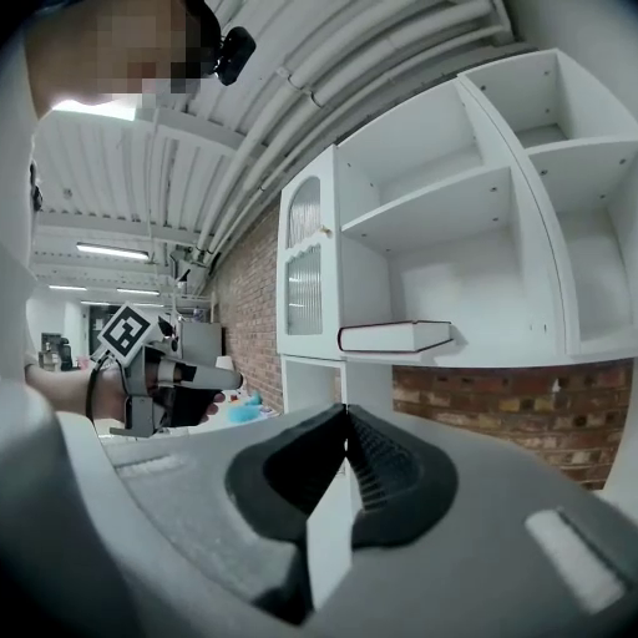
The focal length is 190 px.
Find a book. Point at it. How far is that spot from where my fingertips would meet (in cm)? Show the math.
Where the fingertips would meet: pixel (333, 403), depth ≈ 10.7 cm
Book: pixel (394, 335), depth ≈ 31.7 cm
Ahead = object depth - fingertip depth = 31.7 - 10.7 = 21.0 cm
Right of the fingertips ≈ 9.2 cm
Down from the fingertips ≈ -1.7 cm
Straight-line distance = √(ahead² + right² + down²) = √(21.0² + 9.2² + (-1.7)²) = 23.0 cm
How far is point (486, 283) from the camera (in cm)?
42.9
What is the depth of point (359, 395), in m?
0.451
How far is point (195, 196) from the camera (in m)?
1.593
